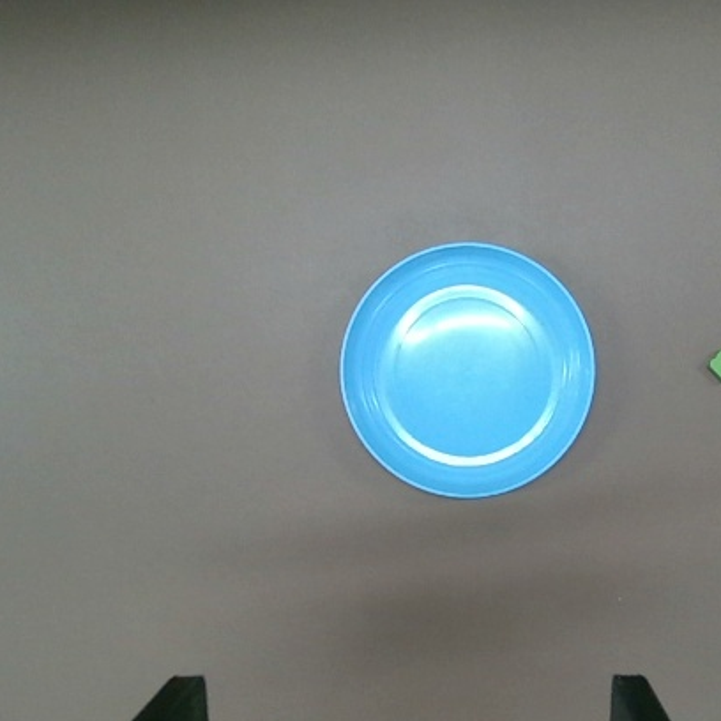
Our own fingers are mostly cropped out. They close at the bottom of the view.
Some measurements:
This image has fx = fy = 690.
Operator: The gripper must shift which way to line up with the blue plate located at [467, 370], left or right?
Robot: The answer is right.
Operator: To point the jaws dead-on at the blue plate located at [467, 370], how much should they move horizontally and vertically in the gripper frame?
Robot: The gripper should go 2.0 centimeters to the right and 7.7 centimeters up.
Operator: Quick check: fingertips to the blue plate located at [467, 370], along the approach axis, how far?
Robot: Estimated 39.3 centimeters.
